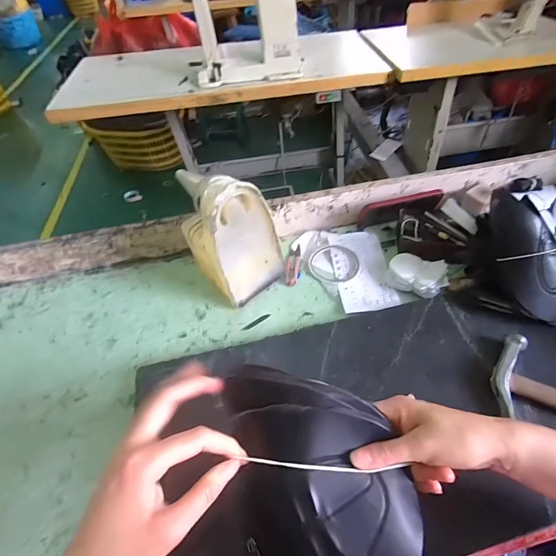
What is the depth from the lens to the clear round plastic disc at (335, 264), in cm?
61.6
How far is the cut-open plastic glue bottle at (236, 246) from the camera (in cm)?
52.5
